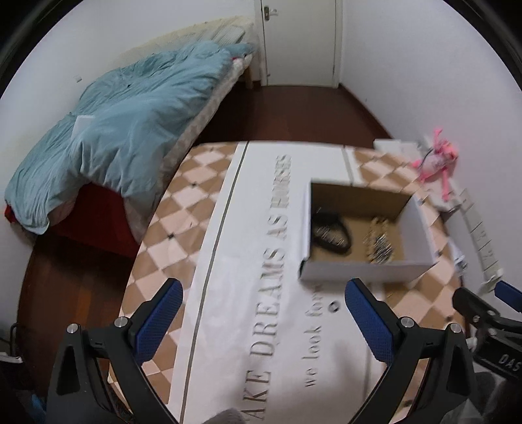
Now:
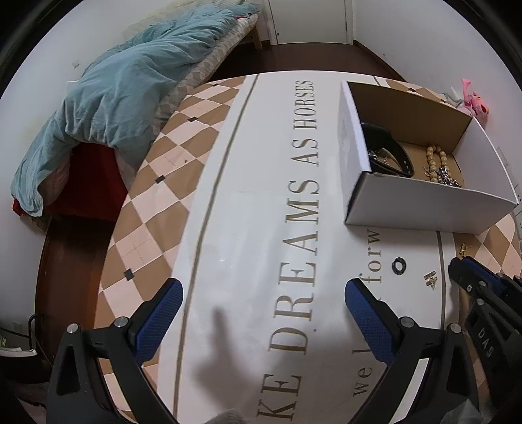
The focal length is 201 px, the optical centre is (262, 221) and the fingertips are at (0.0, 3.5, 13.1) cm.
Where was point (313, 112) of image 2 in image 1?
[286, 190]
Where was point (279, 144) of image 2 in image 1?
[259, 220]
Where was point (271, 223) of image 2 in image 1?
[252, 278]
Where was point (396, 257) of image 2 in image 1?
[332, 301]
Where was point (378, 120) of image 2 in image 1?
[333, 203]
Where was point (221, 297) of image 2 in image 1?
[218, 323]
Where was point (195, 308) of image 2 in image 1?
[202, 330]
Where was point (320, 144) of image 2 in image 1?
[288, 220]
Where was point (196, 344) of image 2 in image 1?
[202, 354]
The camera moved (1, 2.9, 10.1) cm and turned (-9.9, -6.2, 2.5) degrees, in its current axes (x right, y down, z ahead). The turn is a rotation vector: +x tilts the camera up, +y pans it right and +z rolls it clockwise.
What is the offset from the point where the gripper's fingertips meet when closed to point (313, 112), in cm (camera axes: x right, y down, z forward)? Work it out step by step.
In image 1: (286, 190)
Lens distortion: too large to triangulate
Depth by eye ~ 23.1 cm
Right of the camera ~ 6.7 cm
Down from the camera ~ -14.5 cm
Offset = (right, down, depth) - fingertips = (6.7, -14.5, 23.1) - (0.0, 3.5, 13.1) = (6.7, -18.0, 10.0) cm
Between the fingers? no
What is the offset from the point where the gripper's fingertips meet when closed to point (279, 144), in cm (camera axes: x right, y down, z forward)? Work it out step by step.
In image 1: (259, 220)
Lens distortion: too large to triangulate
Depth by eye ~ 21.3 cm
Right of the camera ~ 2.0 cm
Down from the camera ~ -8.6 cm
Offset = (right, down, depth) - fingertips = (2.0, -8.6, 21.3) - (0.0, 3.5, 13.1) = (2.0, -12.1, 8.2) cm
Between the fingers? no
